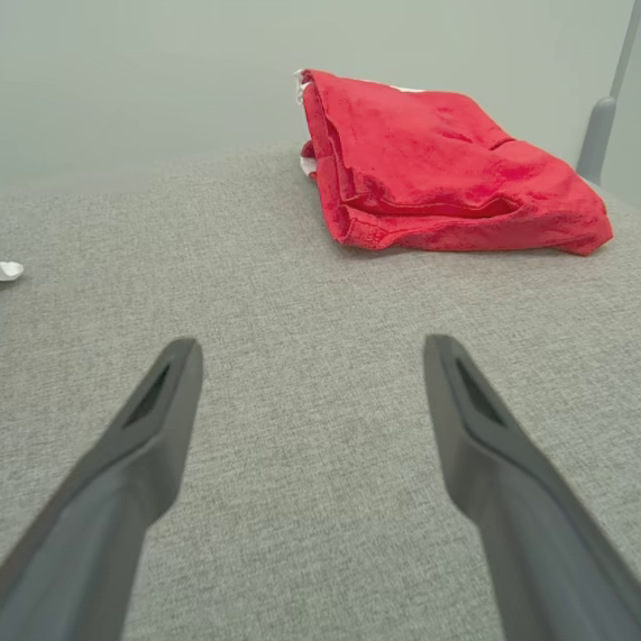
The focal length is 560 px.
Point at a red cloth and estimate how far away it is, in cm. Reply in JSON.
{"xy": [429, 180], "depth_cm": 30.3}
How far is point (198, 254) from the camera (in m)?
0.30
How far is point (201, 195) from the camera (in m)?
0.37
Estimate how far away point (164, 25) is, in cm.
64.6
